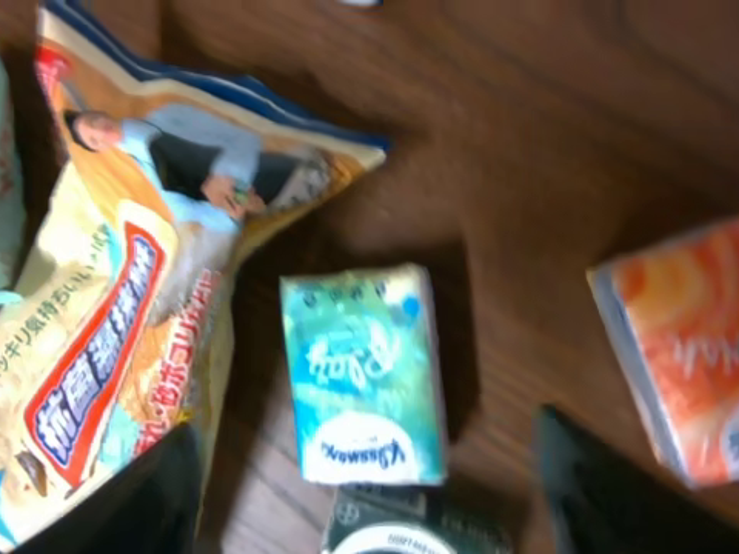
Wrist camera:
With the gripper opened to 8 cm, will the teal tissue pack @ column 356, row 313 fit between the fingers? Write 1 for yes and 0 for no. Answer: 1
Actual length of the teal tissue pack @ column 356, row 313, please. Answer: 7.1 cm
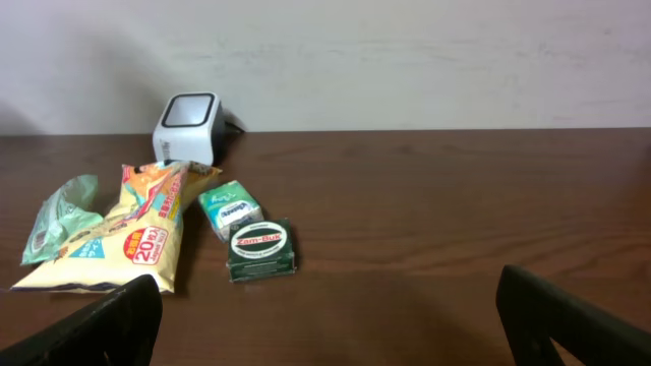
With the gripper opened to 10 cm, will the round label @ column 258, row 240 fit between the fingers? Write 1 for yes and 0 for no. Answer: 1
